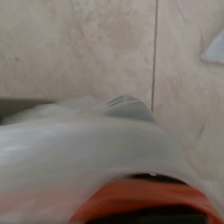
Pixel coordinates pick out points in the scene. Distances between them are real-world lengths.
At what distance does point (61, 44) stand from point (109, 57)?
0.08 metres

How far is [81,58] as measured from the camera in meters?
0.37

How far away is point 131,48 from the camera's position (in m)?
0.36

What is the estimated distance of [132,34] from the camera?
35.9 centimetres

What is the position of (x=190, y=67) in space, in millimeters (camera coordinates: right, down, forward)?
(114, -65, 346)

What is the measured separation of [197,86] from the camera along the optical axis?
344mm

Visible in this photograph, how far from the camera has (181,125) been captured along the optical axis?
0.35 metres

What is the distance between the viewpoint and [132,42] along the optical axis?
36.0cm

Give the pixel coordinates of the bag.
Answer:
[19,155]

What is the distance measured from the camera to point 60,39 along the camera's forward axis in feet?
1.25

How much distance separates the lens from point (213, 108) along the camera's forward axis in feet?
1.12

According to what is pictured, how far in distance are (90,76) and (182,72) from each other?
140mm

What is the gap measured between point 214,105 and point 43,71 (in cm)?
27.1

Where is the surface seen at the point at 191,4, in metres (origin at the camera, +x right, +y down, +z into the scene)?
(0.117, -0.158, 0.344)

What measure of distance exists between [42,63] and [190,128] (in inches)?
10.11
